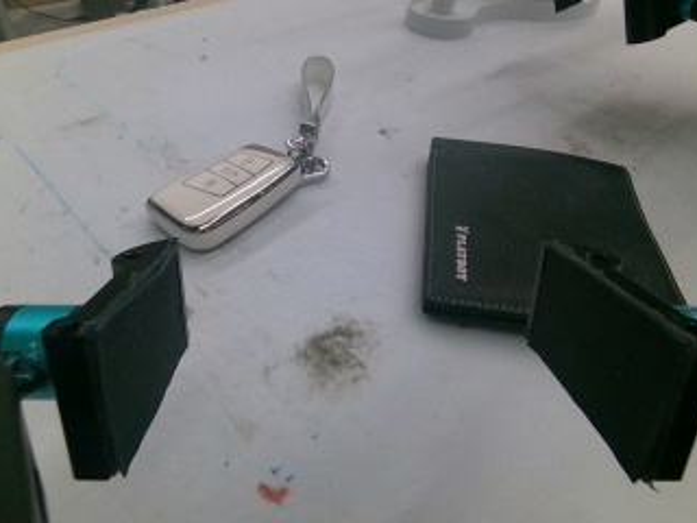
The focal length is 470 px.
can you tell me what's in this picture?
a gripper with two black jaws is over a smudged white surface with a silver and white key fob on a strap and a black playboy wallet.
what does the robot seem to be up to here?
probably getting ready to pick something up
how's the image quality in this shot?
a bit soft and grainy
Depth reading at the fob at pixel <225, 197> in millimetres? Answer in a sentence.
Relative to the camera, the fob at pixel <225, 197> sits at a depth of 205 millimetres.
